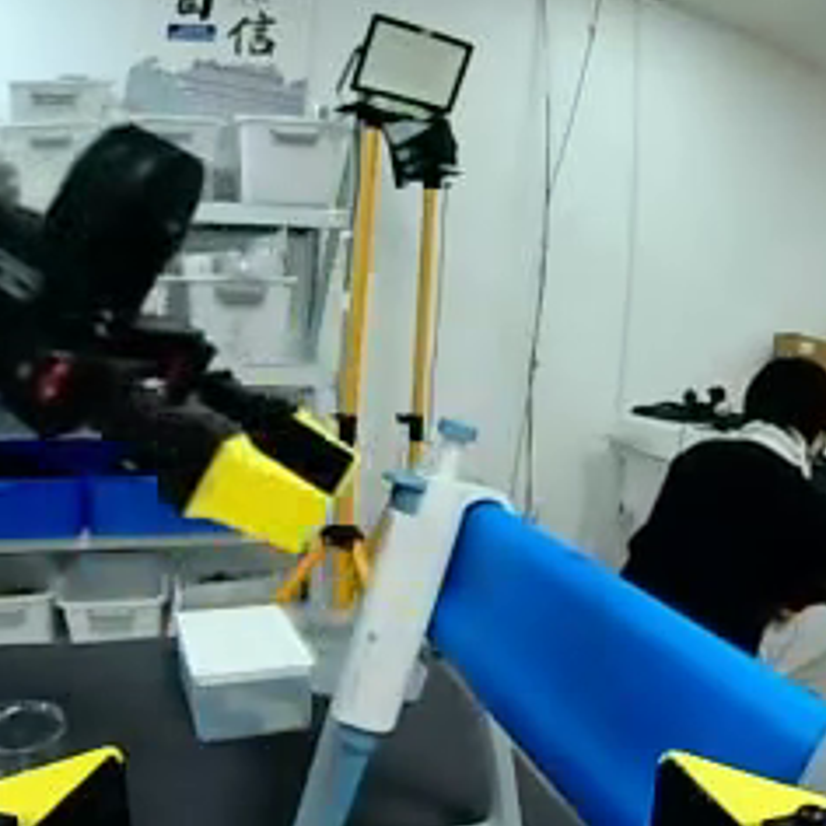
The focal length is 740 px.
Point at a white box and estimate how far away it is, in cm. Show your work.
Pixel: (246, 670)
Endpoints: (184, 679), (316, 660)
Size in pixels = sqrt((316 - 184)**2 + (679 - 660)**2) = 133 px
True size ~ 10.9 cm
Distance = focal length * true size / size in pixels = 740 * 10.9 / 133 = 60.6 cm
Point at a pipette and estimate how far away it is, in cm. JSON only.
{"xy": [376, 624], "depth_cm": 32.1}
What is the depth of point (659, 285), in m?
2.788
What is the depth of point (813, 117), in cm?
285.8
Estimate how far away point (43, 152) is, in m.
1.595
